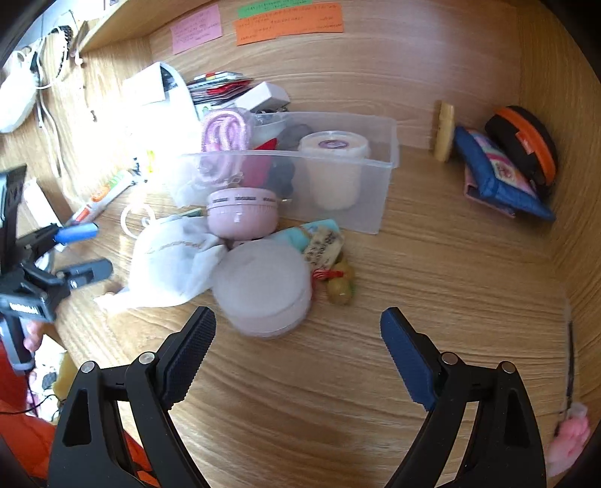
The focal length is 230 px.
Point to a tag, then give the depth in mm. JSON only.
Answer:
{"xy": [319, 240], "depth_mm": 185}

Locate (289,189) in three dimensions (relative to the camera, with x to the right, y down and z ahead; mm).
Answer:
(-7, -55, 207)

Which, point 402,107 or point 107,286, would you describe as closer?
point 107,286

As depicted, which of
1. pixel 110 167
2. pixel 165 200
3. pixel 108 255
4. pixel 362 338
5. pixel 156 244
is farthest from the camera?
pixel 110 167

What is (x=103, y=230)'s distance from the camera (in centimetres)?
27.9

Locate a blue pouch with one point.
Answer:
[499, 173]

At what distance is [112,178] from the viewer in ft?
1.177

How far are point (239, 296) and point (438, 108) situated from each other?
1.366 ft

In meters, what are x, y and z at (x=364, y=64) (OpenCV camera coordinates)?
(0.114, -0.313, 0.287)

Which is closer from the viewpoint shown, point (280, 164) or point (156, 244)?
point (156, 244)

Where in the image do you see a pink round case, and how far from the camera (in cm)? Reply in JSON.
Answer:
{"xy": [242, 214], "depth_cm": 17.3}

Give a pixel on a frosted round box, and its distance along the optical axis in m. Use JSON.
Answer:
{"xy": [262, 285], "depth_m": 0.143}

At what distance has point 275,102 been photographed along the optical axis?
346 mm

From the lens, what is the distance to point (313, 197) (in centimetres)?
20.4

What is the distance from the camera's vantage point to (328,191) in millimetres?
192

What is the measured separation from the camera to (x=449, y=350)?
0.123 meters

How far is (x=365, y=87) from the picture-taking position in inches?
12.52

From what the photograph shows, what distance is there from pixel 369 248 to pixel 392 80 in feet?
1.028

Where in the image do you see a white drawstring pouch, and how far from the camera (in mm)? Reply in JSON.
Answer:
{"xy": [169, 258], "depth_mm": 155}

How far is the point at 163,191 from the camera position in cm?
33.1

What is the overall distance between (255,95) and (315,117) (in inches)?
5.08

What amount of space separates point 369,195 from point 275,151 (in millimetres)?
86

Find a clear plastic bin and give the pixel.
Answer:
[387,149]
